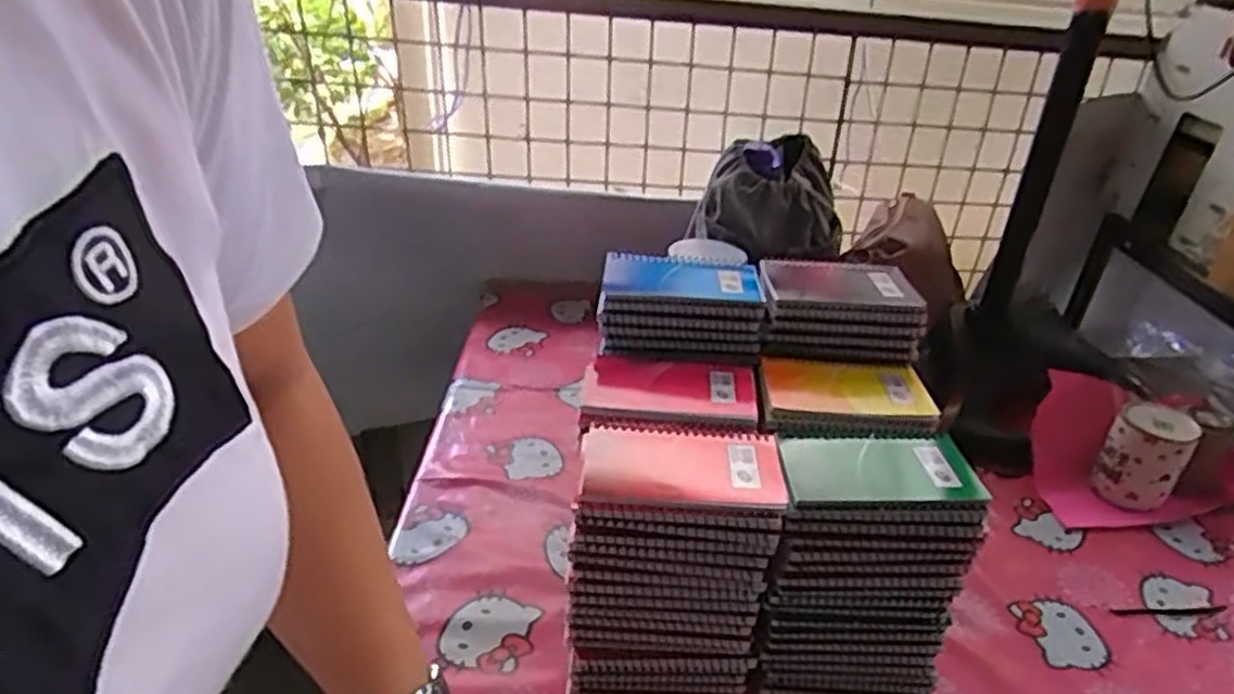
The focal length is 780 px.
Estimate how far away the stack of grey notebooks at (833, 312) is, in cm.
68.8
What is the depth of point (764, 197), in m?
0.968
